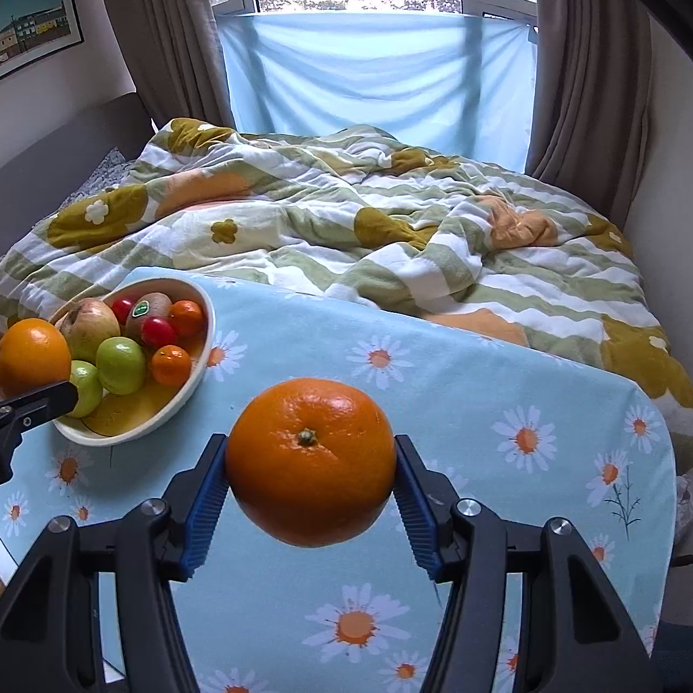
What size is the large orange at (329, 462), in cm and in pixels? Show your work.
Physical size ≈ 5.4 cm
Opposite edges: (225, 462), (395, 462)
Size in pixels = 395 − 225 = 170 px
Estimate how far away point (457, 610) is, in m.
0.04
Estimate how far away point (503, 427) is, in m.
0.23
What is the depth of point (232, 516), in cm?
21.9
